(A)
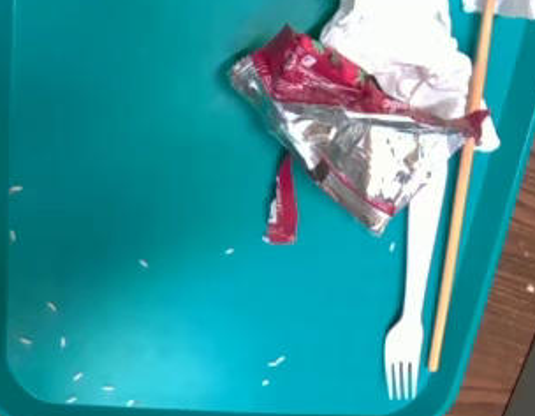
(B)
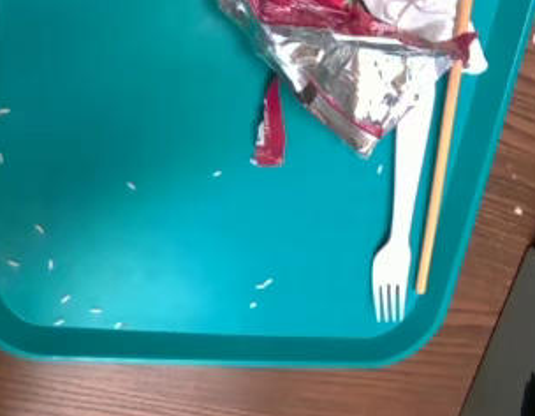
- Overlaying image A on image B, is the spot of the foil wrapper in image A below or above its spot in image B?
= below
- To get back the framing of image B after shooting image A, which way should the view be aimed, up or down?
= down
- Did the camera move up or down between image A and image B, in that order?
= down
